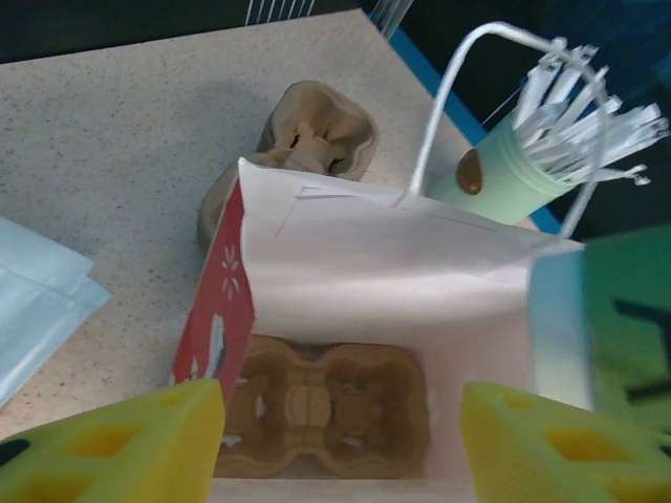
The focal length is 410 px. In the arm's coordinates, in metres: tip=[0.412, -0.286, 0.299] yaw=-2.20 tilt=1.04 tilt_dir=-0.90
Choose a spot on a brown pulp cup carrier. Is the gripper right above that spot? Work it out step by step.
Brown pulp cup carrier: pixel (350, 409)
Spot straight below the gripper: (194, 451)
Error right in the picture ≈ 0.130 m
Error up in the picture ≈ 0.039 m
Picture right, in the arm's axes = (cos(yaw), sin(yaw)) = (cos(-2.20), sin(-2.20)) = (-0.589, -0.808)
Picture up, in the arm's axes = (-sin(yaw), cos(yaw)) = (0.808, -0.589)
Move = error right × picture right + error up × picture up = 0.130 × (-0.589, -0.808) + 0.039 × (0.808, -0.589) = (-0.045, -0.128) m
Target = tip + move = (0.412, -0.286) + (-0.045, -0.128) = (0.367, -0.414) m
Distance to move = √((-0.045)² + (-0.128)²) = 0.136 m
Lined up (within 0.02 m)? 0.136 ≥ 0.02, so no
